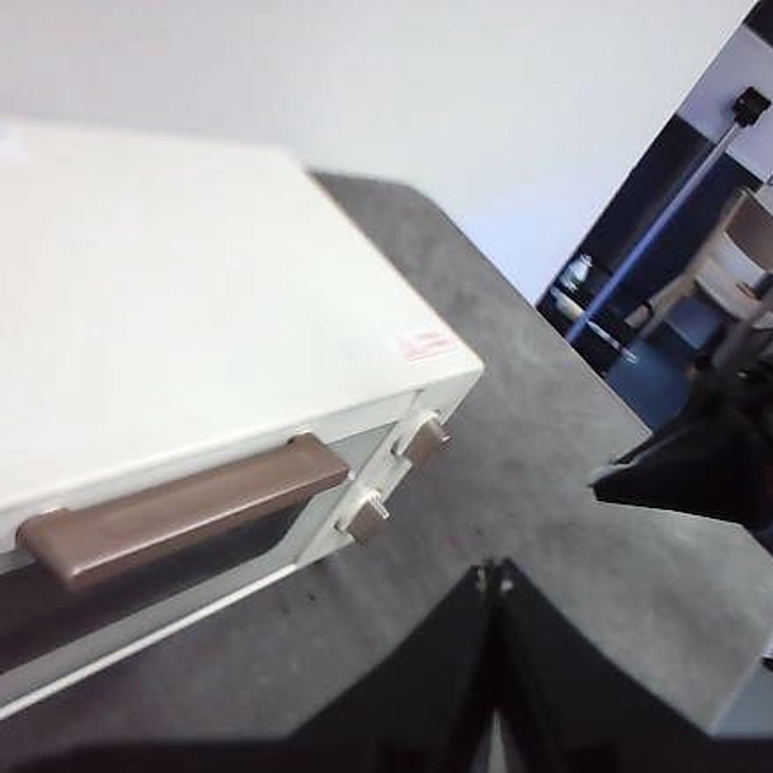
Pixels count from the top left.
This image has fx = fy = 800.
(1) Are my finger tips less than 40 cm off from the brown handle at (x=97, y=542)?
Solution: Yes
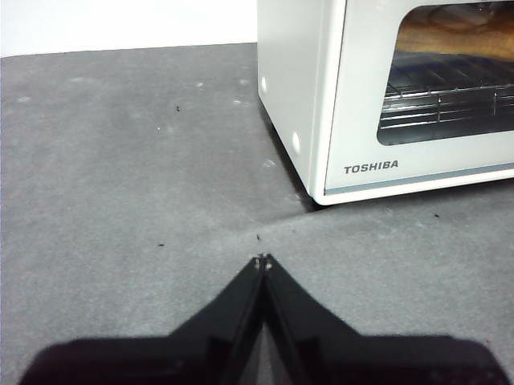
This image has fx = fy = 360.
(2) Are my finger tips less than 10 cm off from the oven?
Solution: No
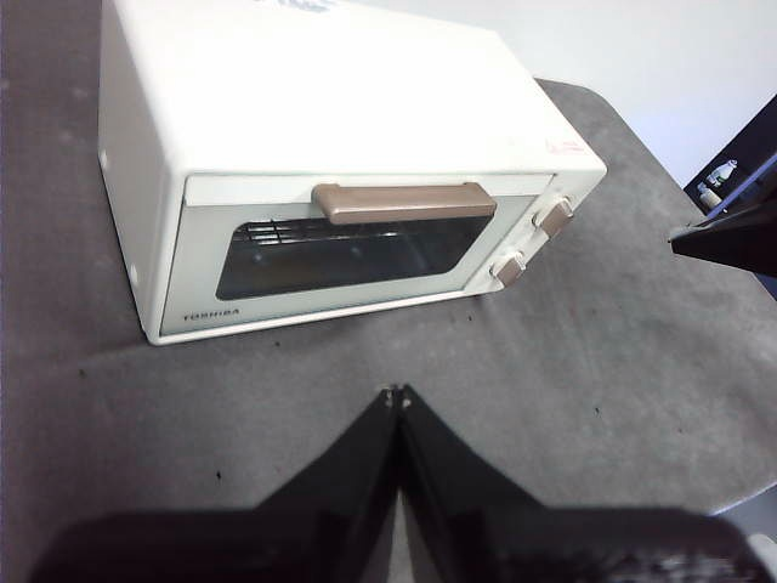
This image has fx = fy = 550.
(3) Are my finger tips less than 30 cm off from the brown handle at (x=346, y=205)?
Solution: Yes
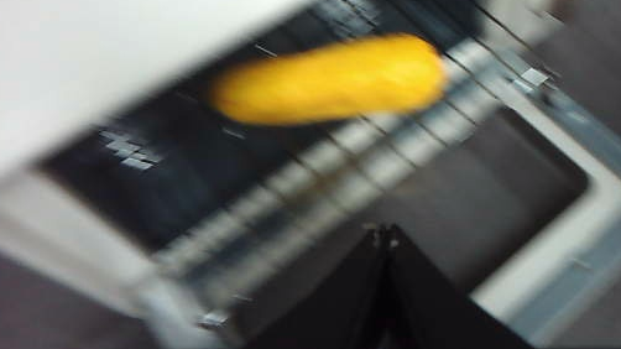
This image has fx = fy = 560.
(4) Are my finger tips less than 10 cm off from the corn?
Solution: No
